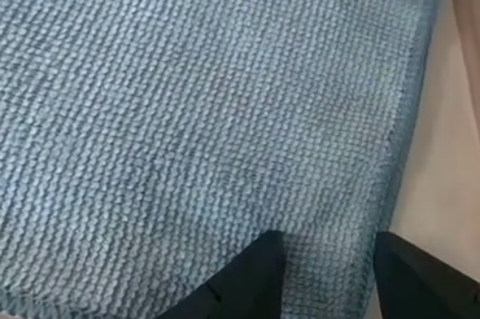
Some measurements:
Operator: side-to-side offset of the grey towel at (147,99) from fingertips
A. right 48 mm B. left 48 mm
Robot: B.
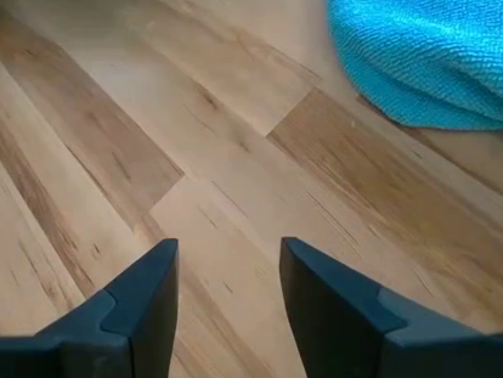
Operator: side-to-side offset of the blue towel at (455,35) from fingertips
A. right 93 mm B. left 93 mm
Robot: A.
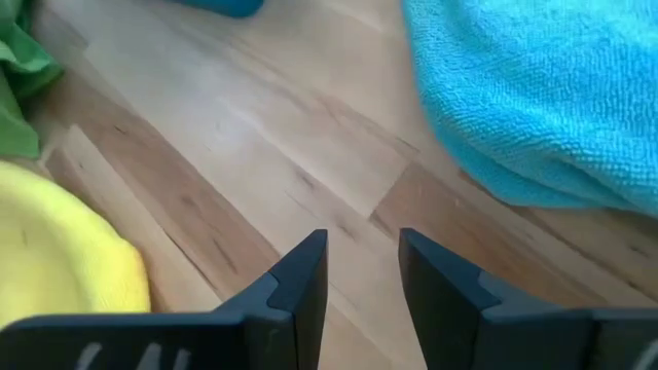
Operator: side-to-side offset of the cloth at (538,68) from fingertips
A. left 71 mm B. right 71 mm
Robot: B.
